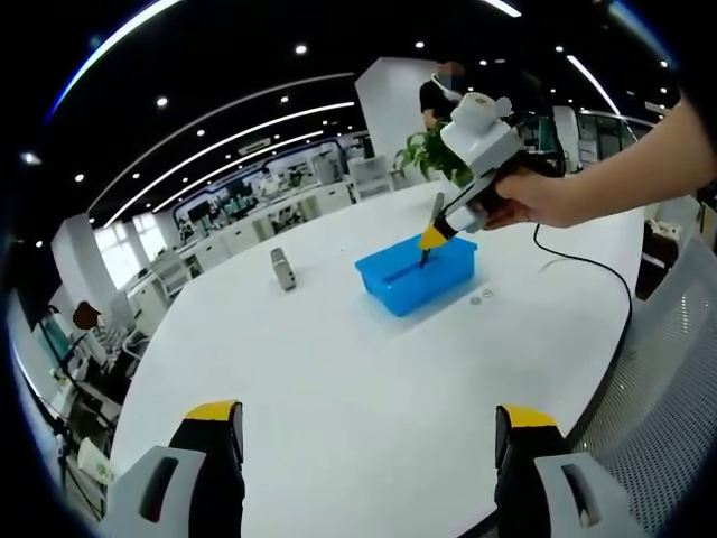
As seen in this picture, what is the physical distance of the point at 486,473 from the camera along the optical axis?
5.09 inches

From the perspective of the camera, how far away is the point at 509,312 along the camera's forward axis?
0.894 ft

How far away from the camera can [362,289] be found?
0.416 metres

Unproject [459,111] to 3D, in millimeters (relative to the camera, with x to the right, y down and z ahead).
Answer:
(81, -165, 160)

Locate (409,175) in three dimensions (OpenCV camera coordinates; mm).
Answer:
(481, -1467, 2730)

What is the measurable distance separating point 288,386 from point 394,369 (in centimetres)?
13.3

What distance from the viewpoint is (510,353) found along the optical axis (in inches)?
8.71

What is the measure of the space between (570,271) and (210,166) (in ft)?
20.192

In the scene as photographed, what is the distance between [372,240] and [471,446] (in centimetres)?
53.2

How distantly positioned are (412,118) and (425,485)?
10.710 feet

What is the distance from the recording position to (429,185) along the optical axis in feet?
3.679

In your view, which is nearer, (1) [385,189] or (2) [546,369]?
(2) [546,369]

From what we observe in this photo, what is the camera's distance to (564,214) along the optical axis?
0.532ft

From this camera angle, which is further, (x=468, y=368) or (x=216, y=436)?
(x=468, y=368)

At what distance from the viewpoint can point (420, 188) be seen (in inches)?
43.65

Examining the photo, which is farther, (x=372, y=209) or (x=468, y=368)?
(x=372, y=209)

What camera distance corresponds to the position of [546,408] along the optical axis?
0.154 meters

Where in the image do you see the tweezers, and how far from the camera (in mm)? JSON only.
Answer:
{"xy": [425, 253], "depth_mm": 312}
